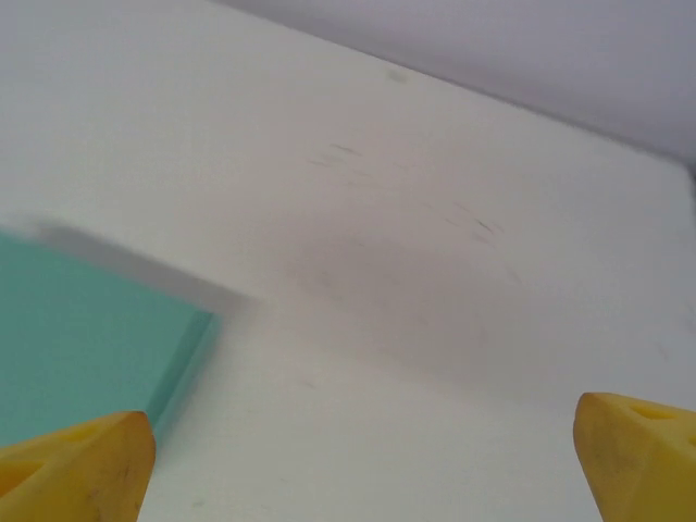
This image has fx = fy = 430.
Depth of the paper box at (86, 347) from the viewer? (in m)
Approx. 0.273 metres.
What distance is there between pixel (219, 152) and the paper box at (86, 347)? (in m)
Approx. 0.183 metres.
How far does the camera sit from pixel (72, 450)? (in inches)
Approx. 2.9 inches.
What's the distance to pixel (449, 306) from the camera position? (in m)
Approx. 0.339 metres.
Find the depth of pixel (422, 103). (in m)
Approx. 0.437 metres.
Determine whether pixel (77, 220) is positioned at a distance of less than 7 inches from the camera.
No.
